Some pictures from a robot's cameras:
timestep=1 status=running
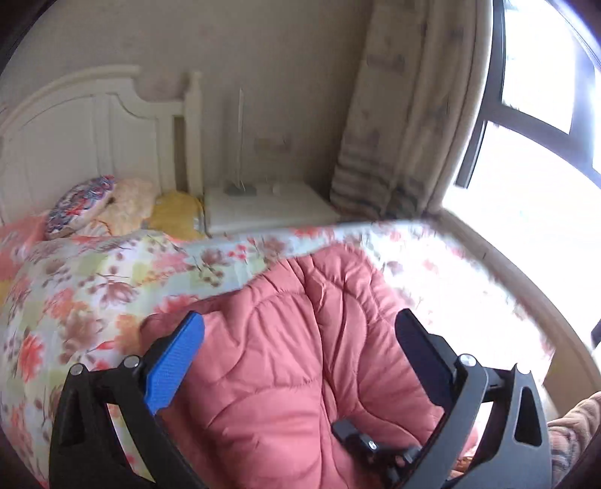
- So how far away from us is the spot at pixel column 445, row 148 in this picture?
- Maybe 54.1 centimetres.
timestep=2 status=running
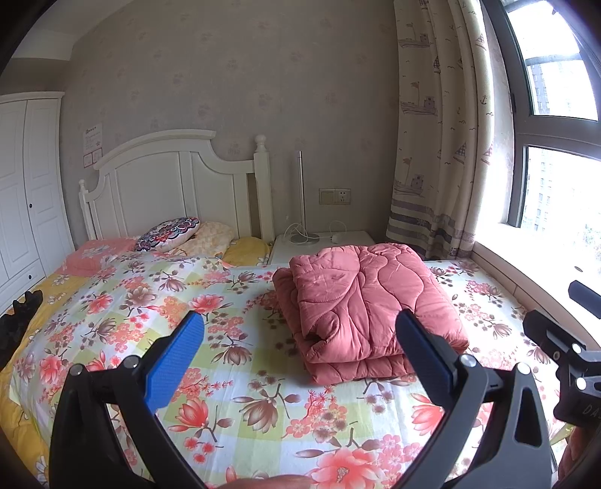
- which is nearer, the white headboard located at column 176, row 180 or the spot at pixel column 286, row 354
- Should be the spot at pixel column 286, row 354.
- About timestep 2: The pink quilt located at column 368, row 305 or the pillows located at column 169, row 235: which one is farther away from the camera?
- It's the pillows.
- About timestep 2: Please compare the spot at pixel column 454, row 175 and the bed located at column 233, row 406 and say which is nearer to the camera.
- It's the bed located at column 233, row 406.
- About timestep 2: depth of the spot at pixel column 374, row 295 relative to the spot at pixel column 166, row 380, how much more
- It's 18.4 centimetres farther away.
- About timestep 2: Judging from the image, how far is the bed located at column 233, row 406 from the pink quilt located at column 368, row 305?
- I'd say 20.9 centimetres.
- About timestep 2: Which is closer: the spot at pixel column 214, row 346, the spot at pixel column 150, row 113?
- Pretty sure it's the spot at pixel column 214, row 346.
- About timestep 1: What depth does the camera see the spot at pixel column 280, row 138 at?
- Around 100.2 centimetres.
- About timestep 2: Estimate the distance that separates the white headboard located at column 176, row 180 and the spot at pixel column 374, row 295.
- Straight line: 126.3 centimetres.
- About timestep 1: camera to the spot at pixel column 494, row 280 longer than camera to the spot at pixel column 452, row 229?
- no
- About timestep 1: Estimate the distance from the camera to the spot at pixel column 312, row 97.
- 92.7 centimetres from the camera.
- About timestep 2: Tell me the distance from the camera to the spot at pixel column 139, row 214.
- 121.8 centimetres.
